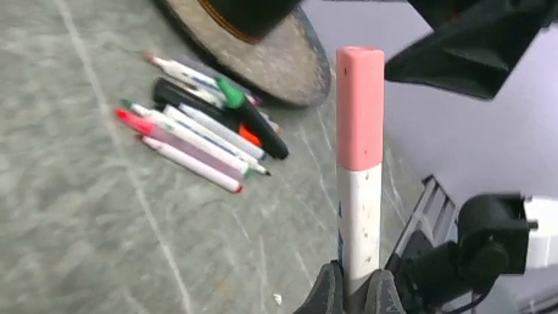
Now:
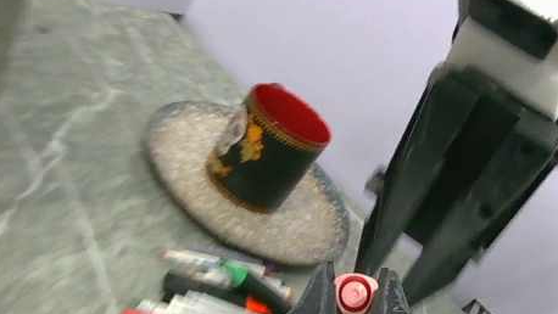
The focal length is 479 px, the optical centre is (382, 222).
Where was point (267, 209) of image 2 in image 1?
[252, 39]
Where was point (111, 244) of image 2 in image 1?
[93, 34]
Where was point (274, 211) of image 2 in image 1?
[259, 42]
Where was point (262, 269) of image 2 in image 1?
[251, 99]
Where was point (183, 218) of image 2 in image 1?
[167, 25]
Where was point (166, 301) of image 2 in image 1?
[159, 109]
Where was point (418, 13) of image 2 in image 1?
out of view
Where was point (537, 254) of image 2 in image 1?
[500, 139]
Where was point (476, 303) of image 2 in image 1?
[433, 179]
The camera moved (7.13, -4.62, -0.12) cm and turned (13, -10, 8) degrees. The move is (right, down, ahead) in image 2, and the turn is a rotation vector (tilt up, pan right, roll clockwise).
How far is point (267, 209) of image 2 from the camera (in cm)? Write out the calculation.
Match in image 1: (252, 39)
Lens distortion: small
With the camera's turn undone = (252, 39) rotated by (-13, 10, -8) degrees = (328, 172)
Shift in x = 328 - 267 = 61 px
Pixels from centre = 328 - 382 = -54 px
Depth = (focal length * move right - pixels from centre * move ahead) / shift = (479 * 7.13 - (-54) * (-0.12)) / 61 = (3415.27 - 6.48) / 61 = 3408.79 / 61 = 55.9 cm
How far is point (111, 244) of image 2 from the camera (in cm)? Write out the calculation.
Match in image 1: (93, 34)
Lens distortion: small
With the camera's turn undone = (93, 34) rotated by (-13, 10, -8) degrees = (195, 191)
Shift in x = 195 - 111 = 84 px
Pixels from centre = 195 - 382 = -187 px
Depth = (focal length * move right - pixels from centre * move ahead) / shift = (479 * 7.13 - (-187) * (-0.12)) / 84 = (3415.27 - 22.44) / 84 = 3392.83 / 84 = 40.4 cm
